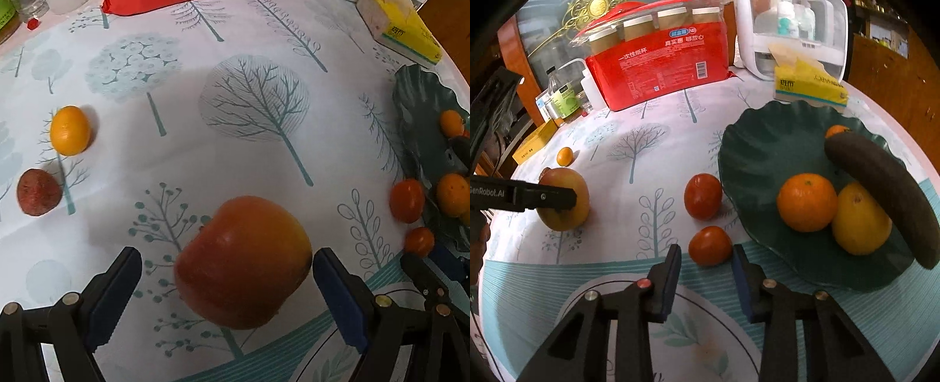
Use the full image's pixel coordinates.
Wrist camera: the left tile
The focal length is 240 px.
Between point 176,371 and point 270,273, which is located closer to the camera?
point 270,273

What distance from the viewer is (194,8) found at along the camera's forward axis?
20.6cm

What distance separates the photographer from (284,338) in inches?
5.49

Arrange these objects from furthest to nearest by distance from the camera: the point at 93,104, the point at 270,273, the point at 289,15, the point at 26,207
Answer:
the point at 289,15, the point at 93,104, the point at 26,207, the point at 270,273

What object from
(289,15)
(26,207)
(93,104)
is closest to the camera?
(26,207)

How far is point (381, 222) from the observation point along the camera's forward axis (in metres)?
0.174

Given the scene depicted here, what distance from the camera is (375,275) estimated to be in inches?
6.35

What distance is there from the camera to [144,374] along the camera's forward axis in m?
0.117

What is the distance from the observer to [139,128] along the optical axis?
0.524 ft

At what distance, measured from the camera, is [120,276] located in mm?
87

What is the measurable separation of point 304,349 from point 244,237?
116 millimetres

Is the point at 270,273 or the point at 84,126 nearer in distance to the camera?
the point at 270,273

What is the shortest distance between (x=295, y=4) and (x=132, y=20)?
208mm

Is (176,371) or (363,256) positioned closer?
(176,371)

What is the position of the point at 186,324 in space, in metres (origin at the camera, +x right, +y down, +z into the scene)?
(-0.030, 0.085, 0.132)

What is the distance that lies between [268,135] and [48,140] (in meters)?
0.177

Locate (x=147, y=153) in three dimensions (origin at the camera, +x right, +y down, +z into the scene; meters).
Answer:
(-0.061, -0.026, 0.156)

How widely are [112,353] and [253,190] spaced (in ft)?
0.499

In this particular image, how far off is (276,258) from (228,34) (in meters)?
0.212

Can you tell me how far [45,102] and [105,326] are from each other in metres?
0.196

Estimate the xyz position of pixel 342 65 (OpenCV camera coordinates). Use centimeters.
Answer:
(11.9, -13.6, 21.5)

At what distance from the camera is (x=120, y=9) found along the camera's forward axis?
178 mm

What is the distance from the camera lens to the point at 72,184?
14.1 centimetres
